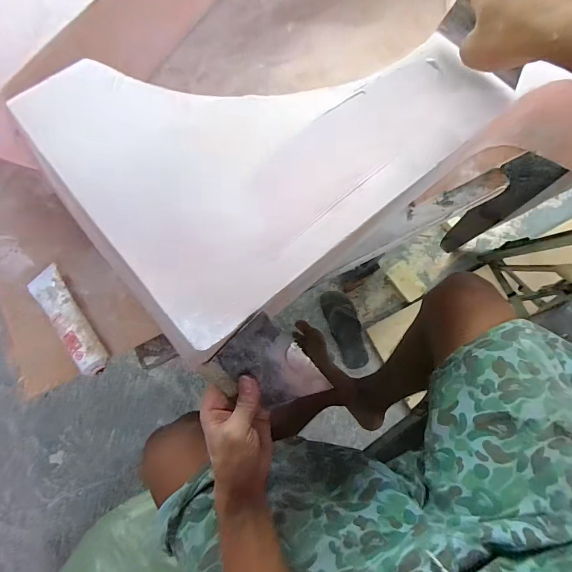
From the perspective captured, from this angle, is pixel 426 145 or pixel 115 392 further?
pixel 115 392

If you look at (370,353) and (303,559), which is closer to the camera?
(303,559)

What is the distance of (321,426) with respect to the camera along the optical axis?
3.757ft

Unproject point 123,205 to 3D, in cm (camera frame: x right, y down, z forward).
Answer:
(-17.6, -8.7, 37.5)

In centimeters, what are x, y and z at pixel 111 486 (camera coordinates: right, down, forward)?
(-56.5, 65.1, 112.1)

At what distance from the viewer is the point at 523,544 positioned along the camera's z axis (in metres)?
0.35

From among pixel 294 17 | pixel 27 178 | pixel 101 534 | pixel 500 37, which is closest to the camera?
pixel 500 37

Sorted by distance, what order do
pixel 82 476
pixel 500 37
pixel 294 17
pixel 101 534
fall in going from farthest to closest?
pixel 82 476
pixel 101 534
pixel 294 17
pixel 500 37

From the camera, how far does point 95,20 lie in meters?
0.42

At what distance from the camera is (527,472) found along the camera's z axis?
1.245ft

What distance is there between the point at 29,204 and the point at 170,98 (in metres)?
0.28

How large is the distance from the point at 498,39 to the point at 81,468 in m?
1.42

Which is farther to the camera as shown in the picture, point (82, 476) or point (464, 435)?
point (82, 476)

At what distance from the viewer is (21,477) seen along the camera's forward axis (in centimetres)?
111.1

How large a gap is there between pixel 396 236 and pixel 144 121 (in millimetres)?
370

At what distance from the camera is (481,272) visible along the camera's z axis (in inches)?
46.82

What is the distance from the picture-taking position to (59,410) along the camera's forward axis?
1124 mm

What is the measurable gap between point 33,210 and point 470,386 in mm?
647

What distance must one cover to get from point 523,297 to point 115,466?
1.29 m

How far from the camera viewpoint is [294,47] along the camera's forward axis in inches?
22.48

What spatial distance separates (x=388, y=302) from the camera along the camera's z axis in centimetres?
123.4

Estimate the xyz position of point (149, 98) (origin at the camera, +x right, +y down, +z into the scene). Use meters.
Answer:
(-0.152, -0.209, 0.385)

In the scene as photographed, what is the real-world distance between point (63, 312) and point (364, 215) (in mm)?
392
